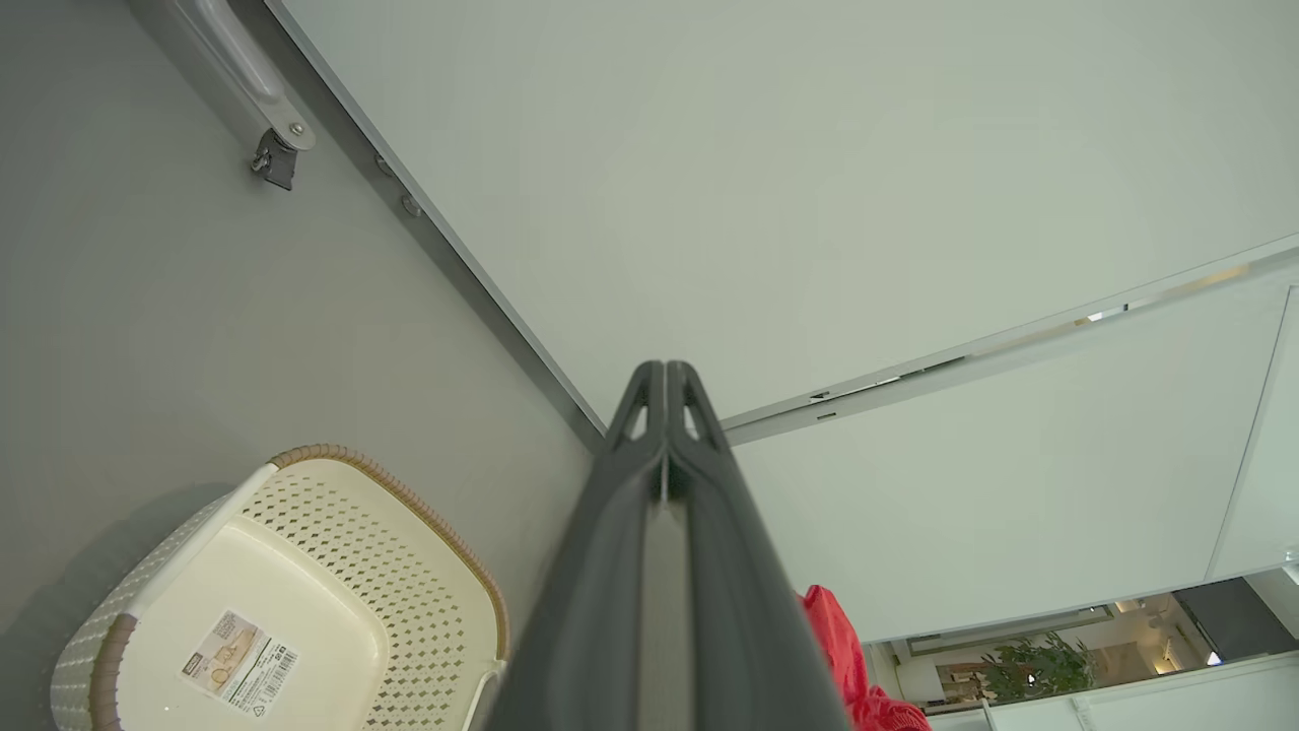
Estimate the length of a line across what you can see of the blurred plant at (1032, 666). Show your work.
Actual size ≈ 69.8 cm
Edge pixels: (984, 676), (1092, 656)
Size in pixels = √((1092 − 984)² + (676 − 656)²) = 110 px
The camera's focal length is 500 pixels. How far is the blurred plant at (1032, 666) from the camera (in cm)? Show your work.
Depth = focal length × actual size ÷ size in pixels = 500 × 69.8 ÷ 110 = 317.3 cm
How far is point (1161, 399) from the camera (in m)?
0.846
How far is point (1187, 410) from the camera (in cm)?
85.4
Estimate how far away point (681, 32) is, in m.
0.573
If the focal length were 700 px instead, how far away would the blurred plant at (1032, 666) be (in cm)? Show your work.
Depth = focal length × actual size ÷ size in pixels = 700 × 69.8 ÷ 110 = 444.2 cm
